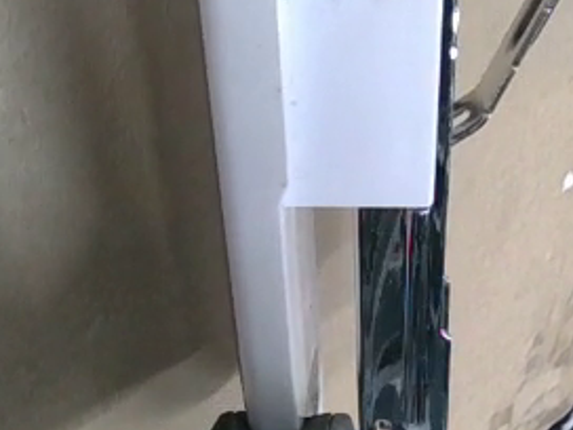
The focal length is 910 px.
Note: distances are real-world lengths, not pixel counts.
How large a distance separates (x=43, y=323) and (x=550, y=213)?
0.474 feet

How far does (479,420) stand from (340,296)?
97 mm

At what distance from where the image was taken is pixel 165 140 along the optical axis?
14.2 centimetres

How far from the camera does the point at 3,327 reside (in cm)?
13.4

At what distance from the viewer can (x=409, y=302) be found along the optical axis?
13.6 cm

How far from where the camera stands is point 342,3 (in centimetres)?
10.3

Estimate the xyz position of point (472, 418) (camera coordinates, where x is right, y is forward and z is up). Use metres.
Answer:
(0.053, 0.249, -0.057)

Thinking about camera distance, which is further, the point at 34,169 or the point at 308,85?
the point at 34,169

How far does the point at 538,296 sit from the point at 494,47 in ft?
0.279

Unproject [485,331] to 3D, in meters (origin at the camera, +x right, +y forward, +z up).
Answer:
(0.053, 0.235, -0.031)

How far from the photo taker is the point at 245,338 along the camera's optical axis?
125 mm

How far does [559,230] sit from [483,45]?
7.4cm

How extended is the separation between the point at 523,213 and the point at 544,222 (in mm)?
12

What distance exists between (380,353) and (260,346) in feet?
0.075

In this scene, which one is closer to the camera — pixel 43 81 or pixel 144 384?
pixel 43 81

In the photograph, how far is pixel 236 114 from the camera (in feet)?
0.356

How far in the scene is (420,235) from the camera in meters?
0.131

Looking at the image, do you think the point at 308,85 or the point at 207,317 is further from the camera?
the point at 207,317

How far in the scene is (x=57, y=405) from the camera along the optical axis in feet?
0.481

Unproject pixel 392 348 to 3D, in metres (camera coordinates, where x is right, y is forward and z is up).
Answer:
(0.017, 0.139, -0.021)

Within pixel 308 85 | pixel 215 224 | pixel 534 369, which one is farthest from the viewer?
pixel 534 369

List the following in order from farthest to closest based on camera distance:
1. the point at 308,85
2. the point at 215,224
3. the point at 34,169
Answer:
the point at 215,224 → the point at 34,169 → the point at 308,85

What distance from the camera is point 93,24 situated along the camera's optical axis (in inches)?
5.00
